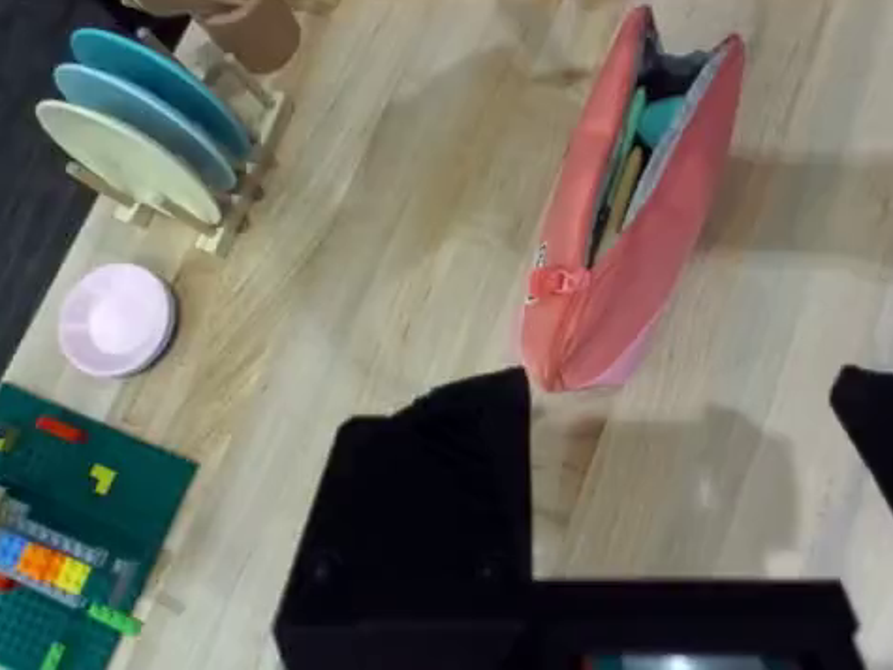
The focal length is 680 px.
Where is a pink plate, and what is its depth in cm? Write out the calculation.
Pixel: (121, 309)
Endpoints: (74, 364), (158, 280)
Apparent span = √((158 - 74)² + (364 - 280)²) = 119 px
True span ≈ 7.8 cm
Depth = focal length · true span / apparent span = 680 · 7.8 / 119 = 44.6 cm
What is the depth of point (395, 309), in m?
0.47
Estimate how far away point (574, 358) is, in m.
0.39
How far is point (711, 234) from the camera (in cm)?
45.4
